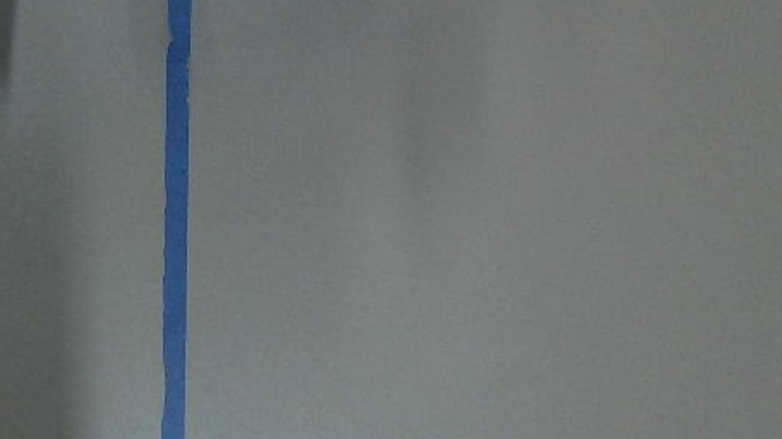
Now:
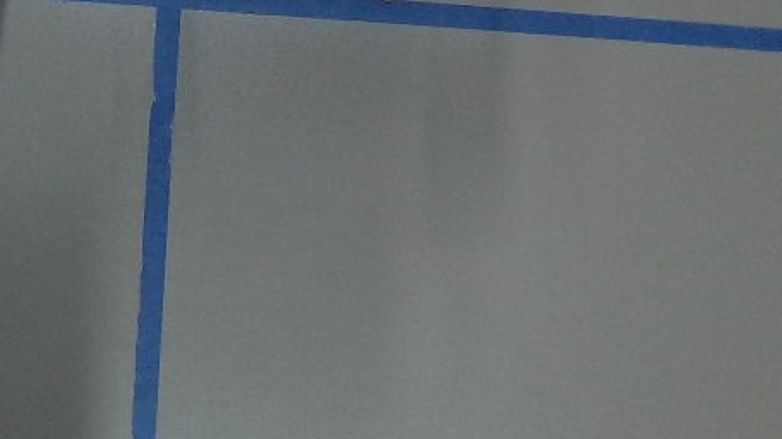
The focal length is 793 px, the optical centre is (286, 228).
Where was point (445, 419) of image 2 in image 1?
[458, 337]
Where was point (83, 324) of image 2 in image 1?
[111, 259]
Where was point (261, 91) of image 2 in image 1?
[273, 28]
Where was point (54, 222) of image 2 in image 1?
[78, 162]
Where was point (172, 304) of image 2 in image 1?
[195, 237]
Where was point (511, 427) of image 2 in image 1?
[522, 343]
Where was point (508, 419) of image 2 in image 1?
[518, 335]
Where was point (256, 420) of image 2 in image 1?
[280, 345]
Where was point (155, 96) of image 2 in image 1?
[170, 37]
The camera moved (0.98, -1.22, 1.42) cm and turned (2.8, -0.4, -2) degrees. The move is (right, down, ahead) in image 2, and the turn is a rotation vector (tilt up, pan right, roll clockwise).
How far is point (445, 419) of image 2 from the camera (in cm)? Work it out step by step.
In image 1: (458, 337)
Lens distortion: small
With the camera's turn undone = (458, 337) rotated by (-2.8, 0.4, 2) degrees = (461, 383)
Parallax in y = 383 - 419 = -36 px
Pixels from centre = 383 - 228 = 155 px
Depth = (focal length * move down - pixels from centre * move ahead) / parallax = (793 * (-1.22) - 155 * 1.42) / (-36) = (-967.46 - 220.1) / (-36) = -1187.56 / (-36) = 33.0 cm
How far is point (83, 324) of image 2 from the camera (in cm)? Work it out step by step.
In image 1: (111, 259)
Lens distortion: small
With the camera's turn undone = (111, 259) rotated by (-2.8, 0.4, 2) degrees = (115, 292)
Parallax in x = 115 - 83 = 32 px
Pixels from centre = 115 - 286 = -171 px
Depth = (focal length * move right - pixels from centre * move ahead) / parallax = (793 * 0.98 - (-171) * 1.42) / 32 = (777.14 - (-242.82)) / 32 = 1019.96 / 32 = 31.9 cm
